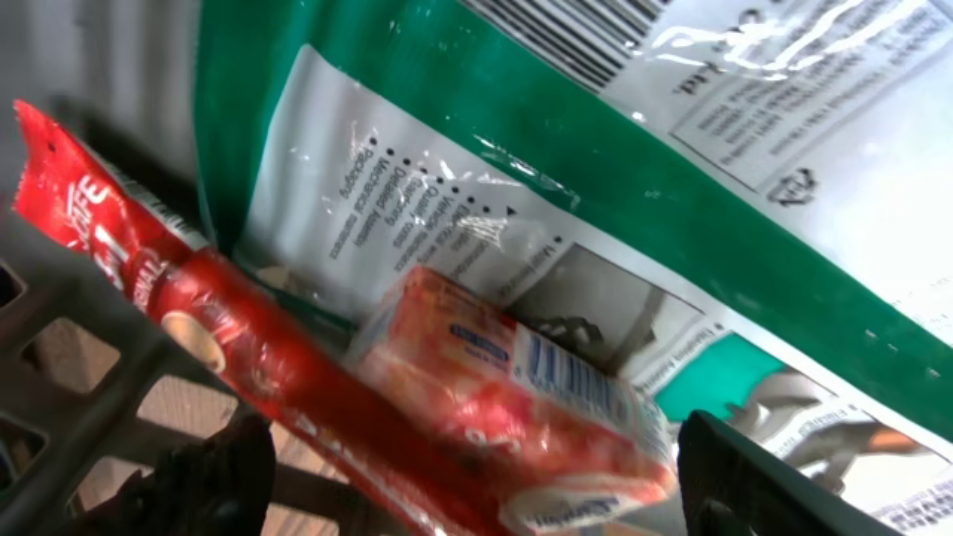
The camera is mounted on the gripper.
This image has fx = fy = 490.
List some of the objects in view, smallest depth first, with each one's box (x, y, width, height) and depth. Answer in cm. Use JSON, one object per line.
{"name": "green white plastic bag", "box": [195, 0, 758, 459], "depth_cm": 9.2}
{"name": "red snack wrapper", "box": [15, 101, 494, 434], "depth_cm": 9.2}
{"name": "red snack wrapper", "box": [345, 267, 333, 266], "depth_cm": 10.0}

